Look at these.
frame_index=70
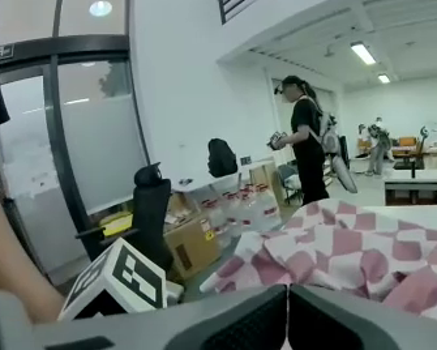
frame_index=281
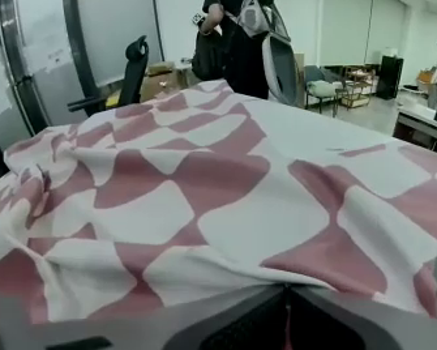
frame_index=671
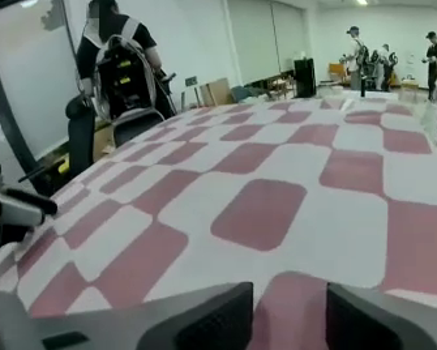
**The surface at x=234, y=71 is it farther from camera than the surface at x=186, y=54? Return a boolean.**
True

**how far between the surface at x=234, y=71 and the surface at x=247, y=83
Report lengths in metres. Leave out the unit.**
0.58

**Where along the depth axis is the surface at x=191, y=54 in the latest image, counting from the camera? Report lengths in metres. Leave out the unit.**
2.85

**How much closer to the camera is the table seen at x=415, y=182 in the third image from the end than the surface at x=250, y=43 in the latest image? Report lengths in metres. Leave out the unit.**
2.58

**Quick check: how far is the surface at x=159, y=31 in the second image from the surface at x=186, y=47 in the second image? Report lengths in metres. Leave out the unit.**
0.42

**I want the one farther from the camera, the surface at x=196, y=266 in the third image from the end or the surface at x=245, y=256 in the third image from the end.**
surface at x=196, y=266 in the third image from the end

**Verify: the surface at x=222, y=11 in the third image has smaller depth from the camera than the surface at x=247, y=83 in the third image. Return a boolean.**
True

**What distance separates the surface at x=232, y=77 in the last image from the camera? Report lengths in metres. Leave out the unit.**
3.43

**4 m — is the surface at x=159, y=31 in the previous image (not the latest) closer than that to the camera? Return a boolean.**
True

